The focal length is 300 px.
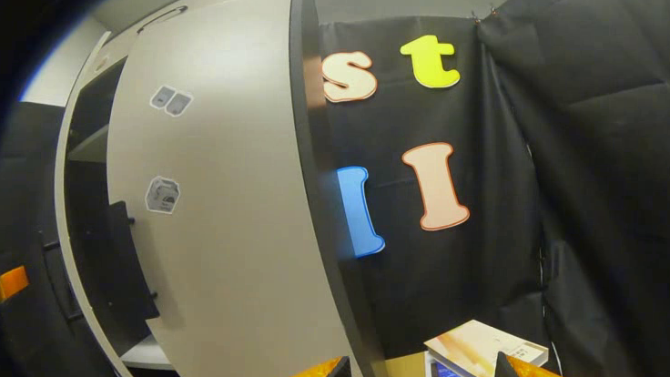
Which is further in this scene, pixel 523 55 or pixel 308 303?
pixel 523 55

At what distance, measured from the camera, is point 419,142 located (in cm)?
86.1

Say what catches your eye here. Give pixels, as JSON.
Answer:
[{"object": "white shelf", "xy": [147, 351]}]

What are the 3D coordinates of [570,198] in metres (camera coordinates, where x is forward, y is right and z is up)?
(0.619, 0.645, -0.002)

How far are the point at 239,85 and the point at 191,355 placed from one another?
0.378m

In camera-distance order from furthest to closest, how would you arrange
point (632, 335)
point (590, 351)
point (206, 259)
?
point (590, 351) > point (632, 335) > point (206, 259)

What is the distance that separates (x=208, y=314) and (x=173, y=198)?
15.4cm

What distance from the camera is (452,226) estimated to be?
32.99 inches

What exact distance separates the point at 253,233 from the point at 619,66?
775mm

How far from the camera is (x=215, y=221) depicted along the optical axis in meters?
0.305

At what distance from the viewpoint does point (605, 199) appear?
47.9 cm

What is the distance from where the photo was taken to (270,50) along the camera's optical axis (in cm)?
33.5

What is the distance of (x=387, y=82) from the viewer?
2.907 ft

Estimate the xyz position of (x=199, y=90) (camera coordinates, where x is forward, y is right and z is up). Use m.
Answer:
(0.316, -0.175, 0.141)

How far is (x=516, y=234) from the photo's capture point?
2.611 ft

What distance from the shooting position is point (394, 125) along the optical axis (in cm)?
86.2

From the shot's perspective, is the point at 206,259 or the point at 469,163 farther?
the point at 469,163

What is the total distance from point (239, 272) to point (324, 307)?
4.27 inches
